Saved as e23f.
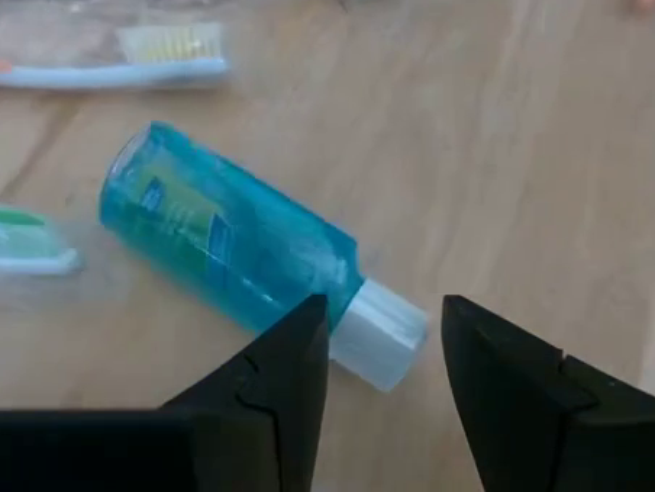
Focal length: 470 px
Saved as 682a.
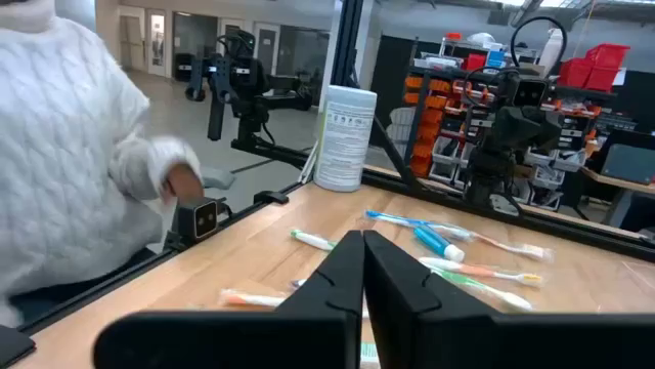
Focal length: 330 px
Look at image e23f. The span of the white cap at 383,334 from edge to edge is 21 mm.
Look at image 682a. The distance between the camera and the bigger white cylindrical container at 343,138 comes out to 591 mm.
